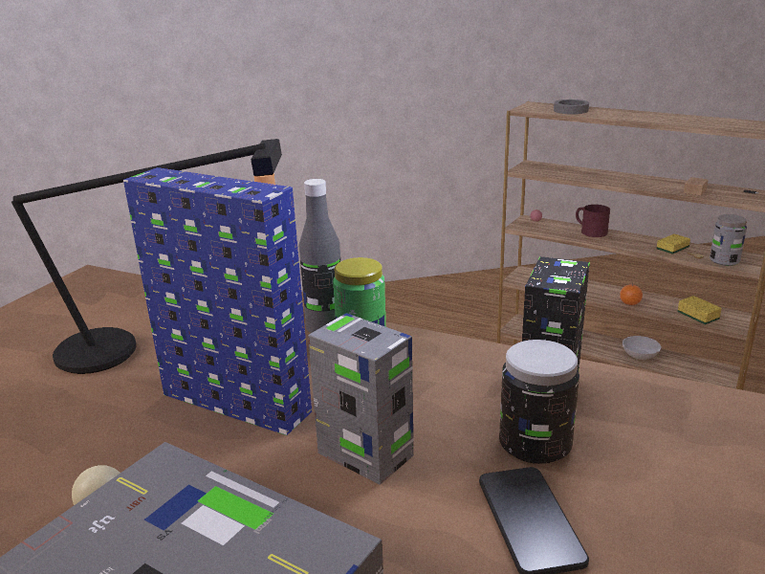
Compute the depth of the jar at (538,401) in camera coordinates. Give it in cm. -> 77.1 centimetres, roughly.
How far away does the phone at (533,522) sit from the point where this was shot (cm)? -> Close to 72.0 centimetres.
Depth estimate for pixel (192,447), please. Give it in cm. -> 85.9 centimetres from the camera.
